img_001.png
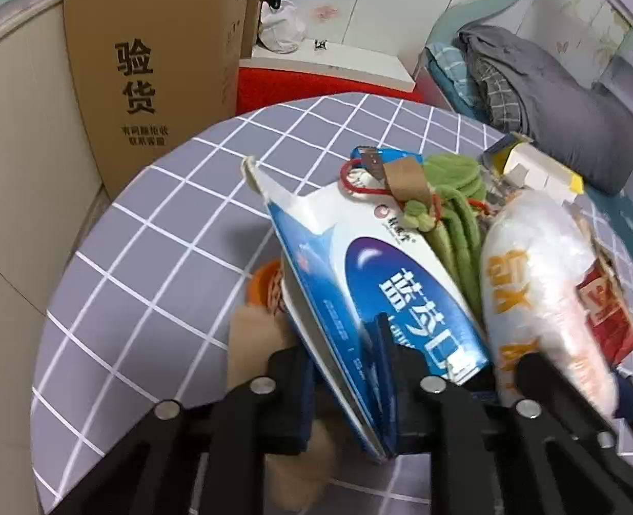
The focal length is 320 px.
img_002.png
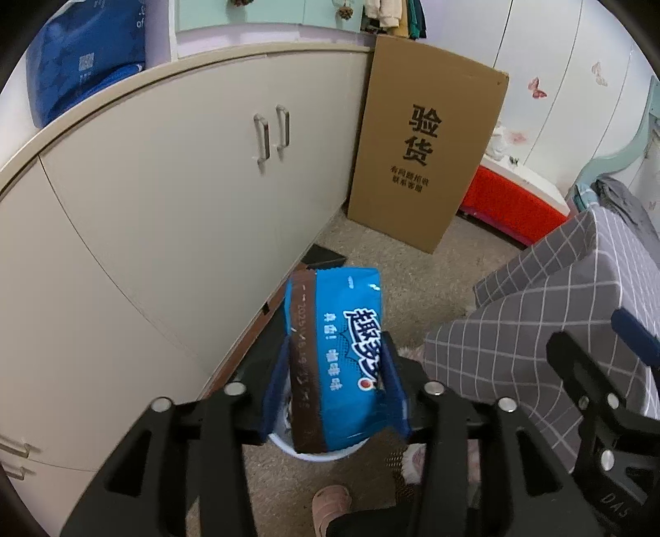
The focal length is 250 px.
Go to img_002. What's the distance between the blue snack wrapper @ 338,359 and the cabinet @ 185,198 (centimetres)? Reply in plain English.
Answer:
Roughly 35.4 cm.
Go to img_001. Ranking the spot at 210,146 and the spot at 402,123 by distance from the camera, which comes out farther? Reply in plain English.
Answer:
I'd go with the spot at 402,123.
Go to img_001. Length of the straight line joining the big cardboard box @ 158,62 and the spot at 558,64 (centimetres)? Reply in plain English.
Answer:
Straight line: 167.5 cm.
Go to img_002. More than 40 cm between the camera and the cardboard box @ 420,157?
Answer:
yes
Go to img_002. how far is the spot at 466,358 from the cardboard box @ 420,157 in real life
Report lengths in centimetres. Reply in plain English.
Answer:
The distance is about 73.5 cm.
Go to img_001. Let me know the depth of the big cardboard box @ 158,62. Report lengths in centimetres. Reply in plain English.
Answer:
58.4 cm from the camera.
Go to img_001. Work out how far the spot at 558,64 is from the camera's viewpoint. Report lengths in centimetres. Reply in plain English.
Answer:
It's roughly 97.0 cm from the lens.
